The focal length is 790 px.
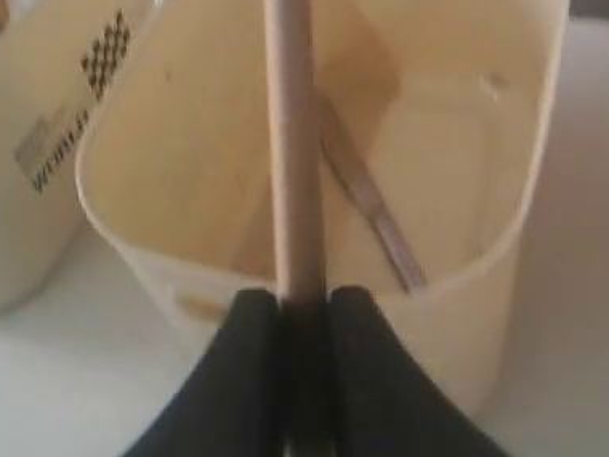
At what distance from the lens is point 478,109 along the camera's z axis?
1.585 ft

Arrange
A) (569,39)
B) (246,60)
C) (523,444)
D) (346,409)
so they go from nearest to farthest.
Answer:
(346,409) → (523,444) → (246,60) → (569,39)

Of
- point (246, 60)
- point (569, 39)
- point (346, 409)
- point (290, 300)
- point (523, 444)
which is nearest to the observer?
point (346, 409)

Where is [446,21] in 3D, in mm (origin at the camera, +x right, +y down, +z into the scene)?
(82, -119, 448)

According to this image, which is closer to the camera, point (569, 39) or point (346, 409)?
point (346, 409)

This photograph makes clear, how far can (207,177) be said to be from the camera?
1.387ft

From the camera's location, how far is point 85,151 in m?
0.319

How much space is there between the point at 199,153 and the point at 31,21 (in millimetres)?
106

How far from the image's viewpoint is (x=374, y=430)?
0.084m

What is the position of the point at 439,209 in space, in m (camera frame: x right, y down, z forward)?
(0.077, -0.011, 0.455)

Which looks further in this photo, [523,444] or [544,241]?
[544,241]

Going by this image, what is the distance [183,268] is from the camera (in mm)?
273

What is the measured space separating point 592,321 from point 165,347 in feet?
0.723

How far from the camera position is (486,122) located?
1.577ft

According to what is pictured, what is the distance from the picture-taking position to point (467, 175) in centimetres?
46.5

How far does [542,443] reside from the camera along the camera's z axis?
38.3 centimetres

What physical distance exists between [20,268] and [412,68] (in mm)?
261

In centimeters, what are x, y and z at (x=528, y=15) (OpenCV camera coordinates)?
(11.6, -11.0, 40.3)

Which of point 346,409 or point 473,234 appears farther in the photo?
point 473,234

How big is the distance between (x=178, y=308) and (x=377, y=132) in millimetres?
221

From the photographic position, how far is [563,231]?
17.56 inches

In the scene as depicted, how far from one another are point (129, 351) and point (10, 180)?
0.110 metres

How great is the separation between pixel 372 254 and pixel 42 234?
0.188 metres
